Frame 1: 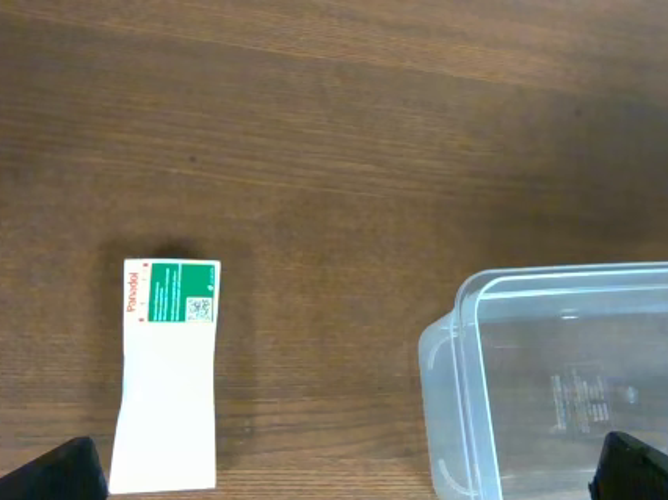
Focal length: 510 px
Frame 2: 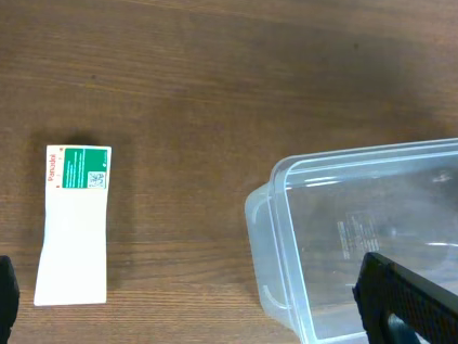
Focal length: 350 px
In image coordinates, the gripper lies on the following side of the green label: right.
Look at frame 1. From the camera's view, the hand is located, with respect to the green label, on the right.
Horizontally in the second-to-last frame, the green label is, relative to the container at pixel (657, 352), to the left.
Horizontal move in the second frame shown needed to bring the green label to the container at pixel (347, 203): right.
